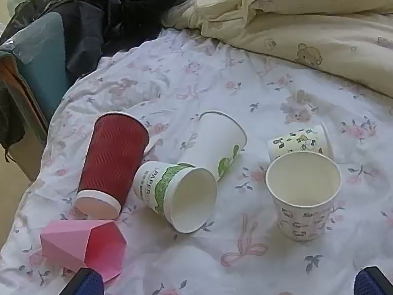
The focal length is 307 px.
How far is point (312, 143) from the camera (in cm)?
32.9
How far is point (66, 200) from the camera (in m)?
0.385
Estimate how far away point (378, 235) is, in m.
0.288
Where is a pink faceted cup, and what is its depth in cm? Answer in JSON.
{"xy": [84, 244], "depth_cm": 27.5}
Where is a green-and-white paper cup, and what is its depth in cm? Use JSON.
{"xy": [178, 195], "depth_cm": 31.2}
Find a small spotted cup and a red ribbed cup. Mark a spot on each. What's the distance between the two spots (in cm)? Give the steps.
Small spotted cup: pixel (300, 141), depth ≈ 33.6 cm
Red ribbed cup: pixel (111, 163), depth ≈ 36.9 cm
Offset across the image ≈ 23.1 cm
Depth offset = 36.9 - 33.6 = 3.3 cm
Distance = √(offset across the image² + depth offset²) = √(23.1² + 3.3²) = 23.3 cm
